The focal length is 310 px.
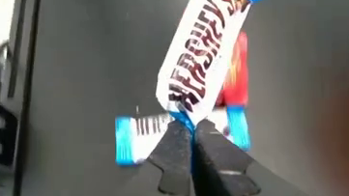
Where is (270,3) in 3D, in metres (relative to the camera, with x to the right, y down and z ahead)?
(0.087, -0.087, 0.289)

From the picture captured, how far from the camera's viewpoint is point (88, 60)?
0.266 meters

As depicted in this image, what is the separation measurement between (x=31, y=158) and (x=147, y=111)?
9.2cm

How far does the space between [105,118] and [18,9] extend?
5.73 inches

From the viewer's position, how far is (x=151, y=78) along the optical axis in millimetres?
257

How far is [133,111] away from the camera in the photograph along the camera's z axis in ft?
0.804

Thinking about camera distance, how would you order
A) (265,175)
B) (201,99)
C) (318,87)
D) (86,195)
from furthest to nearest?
(318,87) → (86,195) → (201,99) → (265,175)

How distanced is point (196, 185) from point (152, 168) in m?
0.030

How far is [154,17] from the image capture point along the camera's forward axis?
28.3 centimetres

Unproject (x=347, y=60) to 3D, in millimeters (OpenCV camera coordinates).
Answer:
(142, -31, 264)

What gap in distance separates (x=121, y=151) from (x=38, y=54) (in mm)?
117

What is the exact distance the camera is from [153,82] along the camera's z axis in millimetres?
256

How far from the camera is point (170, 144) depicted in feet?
0.276

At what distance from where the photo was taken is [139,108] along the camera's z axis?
0.246 meters

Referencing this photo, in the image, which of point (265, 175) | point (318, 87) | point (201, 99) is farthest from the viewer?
point (318, 87)

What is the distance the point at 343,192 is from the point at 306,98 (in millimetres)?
71

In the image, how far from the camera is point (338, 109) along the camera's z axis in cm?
24.5

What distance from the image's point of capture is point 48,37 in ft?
0.906

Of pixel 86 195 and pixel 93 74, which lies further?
pixel 93 74

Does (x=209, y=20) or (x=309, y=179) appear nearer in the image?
(x=209, y=20)

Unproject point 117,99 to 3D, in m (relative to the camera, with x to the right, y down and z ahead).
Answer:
(-0.046, 0.001, 0.249)
